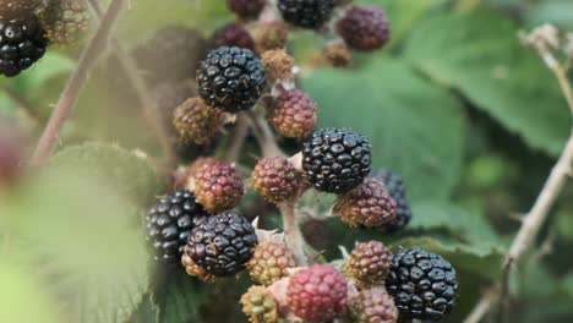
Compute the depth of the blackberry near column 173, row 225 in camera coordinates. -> roughly 33.2 cm
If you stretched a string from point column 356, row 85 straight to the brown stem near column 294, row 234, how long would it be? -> roughly 15.2 cm
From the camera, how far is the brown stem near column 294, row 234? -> roughly 32.4 cm
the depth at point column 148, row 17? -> roughly 40.6 cm
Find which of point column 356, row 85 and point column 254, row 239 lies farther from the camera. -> point column 356, row 85
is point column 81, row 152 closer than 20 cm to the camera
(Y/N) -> N
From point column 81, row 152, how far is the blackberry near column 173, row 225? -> roughly 2.9 cm
